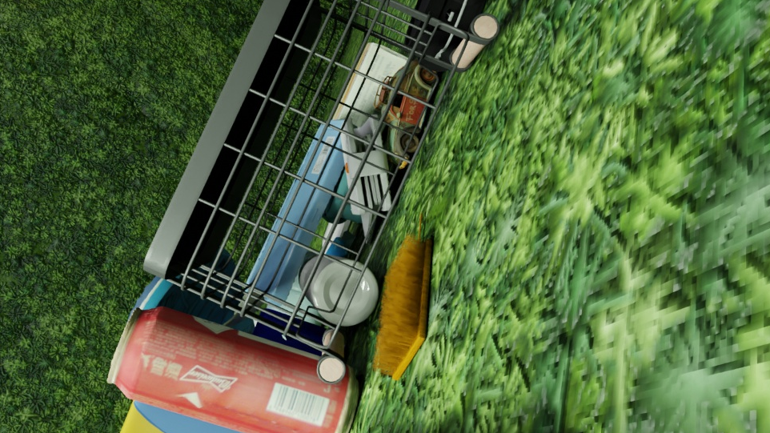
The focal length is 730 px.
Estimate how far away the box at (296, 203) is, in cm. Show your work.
Edge pixels: (343, 121), (264, 292)
True size across the view ~ 20.3 cm
Size in pixels = sqrt((343 - 264)**2 + (292 - 121)**2) = 188 px
Distance = focal length * true size / size in pixels = 730 * 20.3 / 188 = 78.8 cm
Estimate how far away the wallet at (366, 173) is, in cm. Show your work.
Edge pixels: (350, 123), (367, 243)
True size across the view ~ 11.3 cm
Size in pixels = sqrt((367 - 350)**2 + (243 - 123)**2) = 121 px
Distance = focal length * true size / size in pixels = 730 * 11.3 / 121 = 68.2 cm
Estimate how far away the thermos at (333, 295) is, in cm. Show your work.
Edge pixels: (299, 285), (378, 285)
True size across the view ~ 7.4 cm
Size in pixels = 378 - 299 = 79 px
Distance = focal length * true size / size in pixels = 730 * 7.4 / 79 = 68.4 cm
